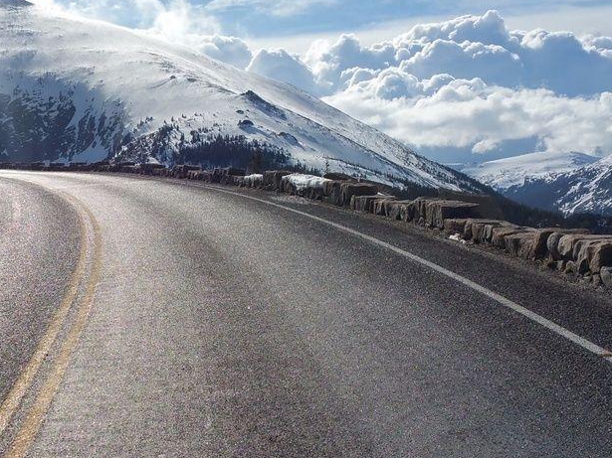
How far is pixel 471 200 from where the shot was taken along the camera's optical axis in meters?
16.2

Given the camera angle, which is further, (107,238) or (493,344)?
(107,238)

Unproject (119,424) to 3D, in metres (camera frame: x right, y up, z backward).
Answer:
(-1.24, -1.31, -5.10)

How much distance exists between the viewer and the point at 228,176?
28522mm

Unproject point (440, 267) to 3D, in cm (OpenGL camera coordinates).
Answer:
(178, -52, -1102)

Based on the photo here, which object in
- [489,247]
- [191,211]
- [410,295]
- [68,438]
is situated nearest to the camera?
[68,438]

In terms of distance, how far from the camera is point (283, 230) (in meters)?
14.5

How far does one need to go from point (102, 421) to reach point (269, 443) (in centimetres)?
115

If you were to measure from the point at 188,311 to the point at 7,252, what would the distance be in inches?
202

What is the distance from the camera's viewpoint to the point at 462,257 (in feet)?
39.2

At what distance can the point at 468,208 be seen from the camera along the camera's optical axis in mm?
15443

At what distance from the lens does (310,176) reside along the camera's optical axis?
75.4 feet

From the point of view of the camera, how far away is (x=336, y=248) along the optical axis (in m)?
12.5

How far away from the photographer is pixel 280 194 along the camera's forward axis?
23.2 meters

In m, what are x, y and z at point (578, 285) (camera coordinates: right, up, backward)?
(3.26, -0.68, -10.16)

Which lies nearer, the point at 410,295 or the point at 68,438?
the point at 68,438

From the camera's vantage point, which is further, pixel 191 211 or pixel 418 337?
pixel 191 211

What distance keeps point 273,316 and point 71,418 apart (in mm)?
3250

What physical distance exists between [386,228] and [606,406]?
9595mm

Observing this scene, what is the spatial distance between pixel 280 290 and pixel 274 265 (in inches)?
63.5

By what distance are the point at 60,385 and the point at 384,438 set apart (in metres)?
2.46

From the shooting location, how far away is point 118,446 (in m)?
4.76

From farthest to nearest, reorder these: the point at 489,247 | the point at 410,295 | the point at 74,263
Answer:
the point at 489,247 > the point at 74,263 > the point at 410,295
